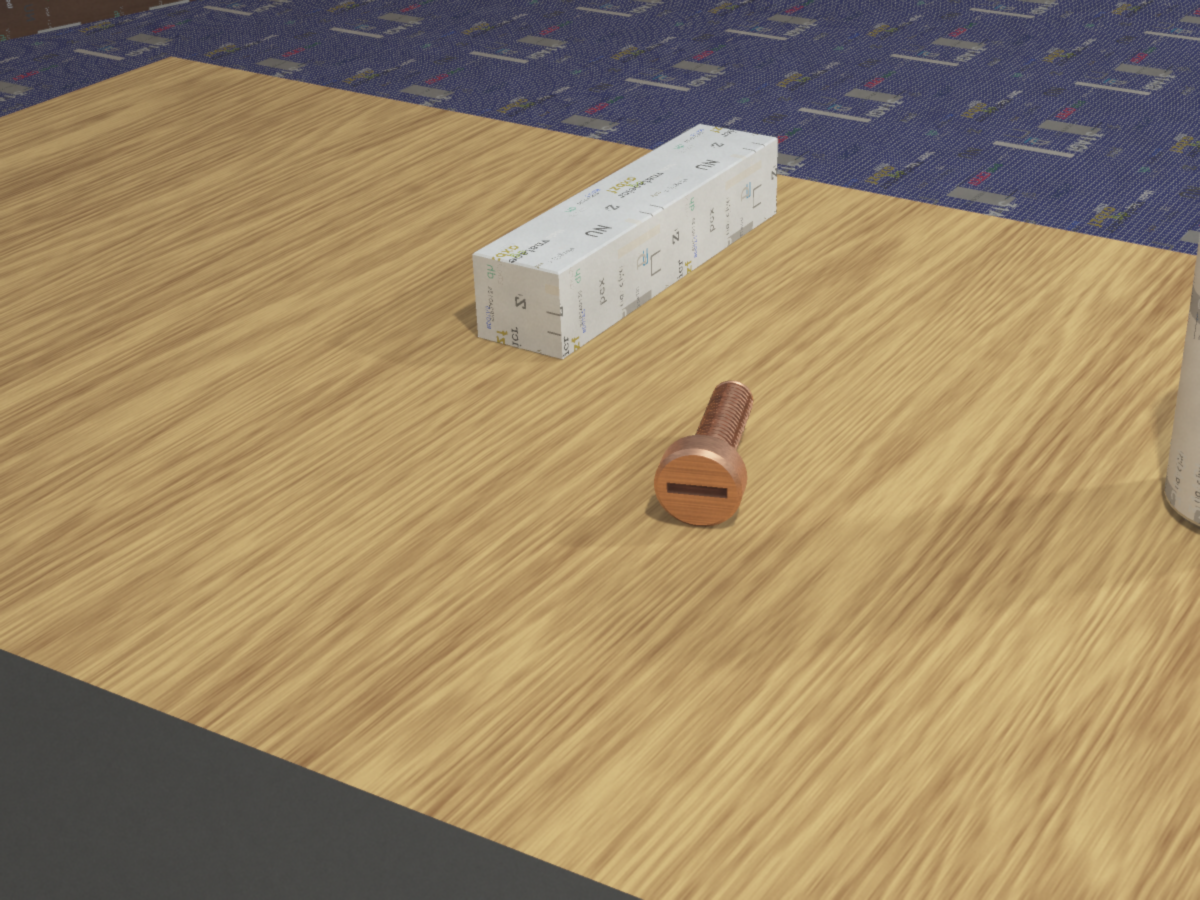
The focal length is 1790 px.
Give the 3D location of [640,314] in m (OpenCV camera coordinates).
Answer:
(0.017, -0.058, 0.764)

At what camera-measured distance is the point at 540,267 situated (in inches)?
28.11

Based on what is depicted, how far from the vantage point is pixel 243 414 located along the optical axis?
695 millimetres

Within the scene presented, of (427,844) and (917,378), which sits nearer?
(427,844)

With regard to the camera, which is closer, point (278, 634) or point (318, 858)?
point (318, 858)

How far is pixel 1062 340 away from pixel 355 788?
381 mm

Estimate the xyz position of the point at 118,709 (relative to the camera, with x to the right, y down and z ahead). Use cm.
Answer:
(-13.7, 7.4, 51.2)

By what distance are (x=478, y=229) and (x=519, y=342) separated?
136mm

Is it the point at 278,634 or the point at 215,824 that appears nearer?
the point at 215,824

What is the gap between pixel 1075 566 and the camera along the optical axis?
58.3 centimetres

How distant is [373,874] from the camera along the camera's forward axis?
44.9cm

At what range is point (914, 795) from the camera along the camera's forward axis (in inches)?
19.15

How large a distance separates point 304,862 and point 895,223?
49.3 centimetres

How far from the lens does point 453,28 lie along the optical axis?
363.4 cm

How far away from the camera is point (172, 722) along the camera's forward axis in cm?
50.6

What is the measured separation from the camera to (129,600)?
1.913 ft

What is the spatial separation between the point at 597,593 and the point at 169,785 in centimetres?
15.6
